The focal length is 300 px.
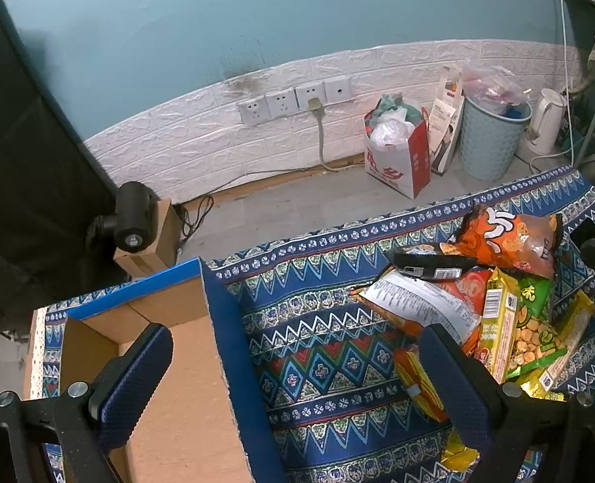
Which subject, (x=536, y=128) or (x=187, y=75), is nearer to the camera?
(x=187, y=75)

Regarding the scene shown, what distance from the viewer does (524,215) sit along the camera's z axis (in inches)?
11.17

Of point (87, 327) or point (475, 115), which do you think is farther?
point (475, 115)

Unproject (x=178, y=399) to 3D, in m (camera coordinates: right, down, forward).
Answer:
(-0.150, 0.201, 0.323)

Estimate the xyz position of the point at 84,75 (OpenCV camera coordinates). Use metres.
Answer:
(-0.576, -0.448, 0.573)

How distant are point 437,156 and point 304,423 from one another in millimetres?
869

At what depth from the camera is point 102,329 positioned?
34.9 centimetres

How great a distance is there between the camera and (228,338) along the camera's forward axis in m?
0.281

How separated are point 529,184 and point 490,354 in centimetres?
31.8

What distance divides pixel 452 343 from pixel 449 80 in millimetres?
928

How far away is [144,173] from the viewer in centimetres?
88.5

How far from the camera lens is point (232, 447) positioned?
0.912ft

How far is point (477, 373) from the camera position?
0.236 ft

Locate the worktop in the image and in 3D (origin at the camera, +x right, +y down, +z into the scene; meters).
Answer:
(320, 364), at (0.025, 0.132, 0.305)

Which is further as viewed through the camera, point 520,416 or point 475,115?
point 475,115

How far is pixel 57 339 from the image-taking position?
1.303ft

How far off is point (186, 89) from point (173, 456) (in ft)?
2.669

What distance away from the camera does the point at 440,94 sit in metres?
0.776

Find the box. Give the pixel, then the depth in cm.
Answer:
(178, 404), 31.9 cm
